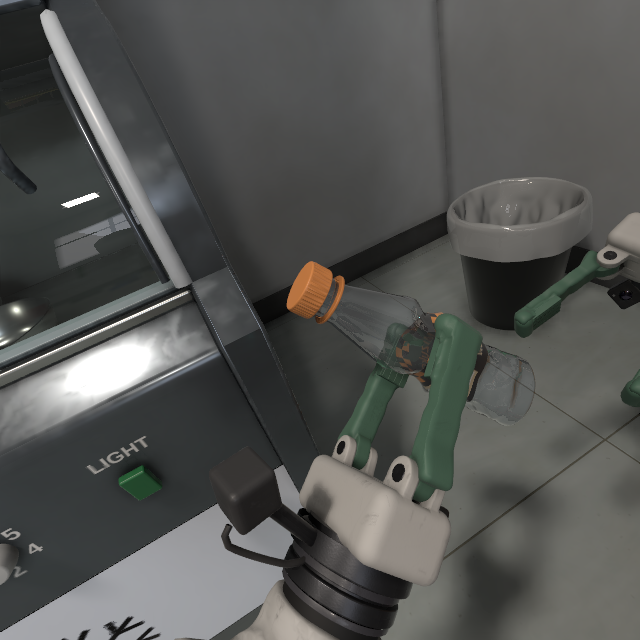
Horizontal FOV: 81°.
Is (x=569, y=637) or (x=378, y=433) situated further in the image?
(x=378, y=433)

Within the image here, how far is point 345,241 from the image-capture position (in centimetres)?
128.0

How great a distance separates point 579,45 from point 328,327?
89.1cm

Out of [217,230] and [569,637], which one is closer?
[569,637]

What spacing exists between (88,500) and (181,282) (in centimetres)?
19.9

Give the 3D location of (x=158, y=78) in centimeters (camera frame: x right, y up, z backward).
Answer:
(-37.6, 56.2, -87.1)

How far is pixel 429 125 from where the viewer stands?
1224 mm

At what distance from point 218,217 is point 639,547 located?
1109 millimetres

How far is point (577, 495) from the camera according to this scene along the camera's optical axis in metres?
0.619

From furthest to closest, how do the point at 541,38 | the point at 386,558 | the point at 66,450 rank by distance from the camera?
the point at 541,38 > the point at 66,450 > the point at 386,558

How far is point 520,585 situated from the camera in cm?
54.5

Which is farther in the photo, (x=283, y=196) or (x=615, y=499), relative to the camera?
(x=283, y=196)

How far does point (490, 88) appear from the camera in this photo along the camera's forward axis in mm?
1037

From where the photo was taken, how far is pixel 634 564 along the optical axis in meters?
0.531

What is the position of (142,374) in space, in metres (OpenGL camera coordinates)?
(-0.141, -0.043, -0.297)

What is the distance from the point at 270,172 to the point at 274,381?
0.883 meters

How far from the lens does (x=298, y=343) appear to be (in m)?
1.144

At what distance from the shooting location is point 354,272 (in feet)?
4.406

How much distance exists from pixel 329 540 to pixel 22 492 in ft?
0.835

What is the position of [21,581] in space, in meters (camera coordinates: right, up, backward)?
(-0.255, -0.224, -0.320)

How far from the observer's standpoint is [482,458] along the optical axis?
71.0cm

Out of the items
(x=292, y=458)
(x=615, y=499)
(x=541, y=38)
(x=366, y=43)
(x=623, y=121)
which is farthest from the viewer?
(x=366, y=43)

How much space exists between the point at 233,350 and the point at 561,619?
585 millimetres
